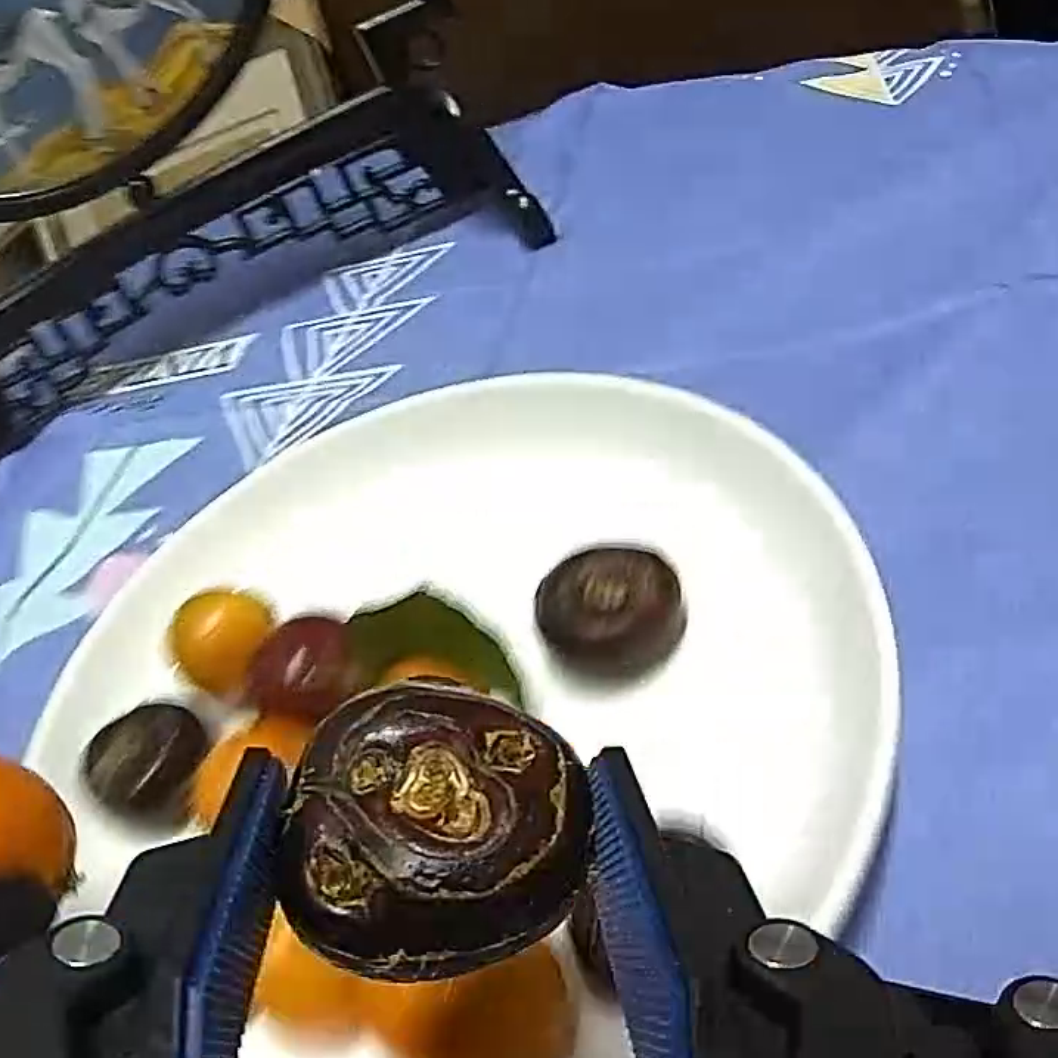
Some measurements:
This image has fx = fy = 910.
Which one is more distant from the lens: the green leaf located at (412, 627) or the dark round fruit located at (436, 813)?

The green leaf

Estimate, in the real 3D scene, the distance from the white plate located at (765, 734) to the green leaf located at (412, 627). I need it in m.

0.096 m

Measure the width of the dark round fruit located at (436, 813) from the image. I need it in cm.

3.8 cm

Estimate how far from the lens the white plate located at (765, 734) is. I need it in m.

0.214 m

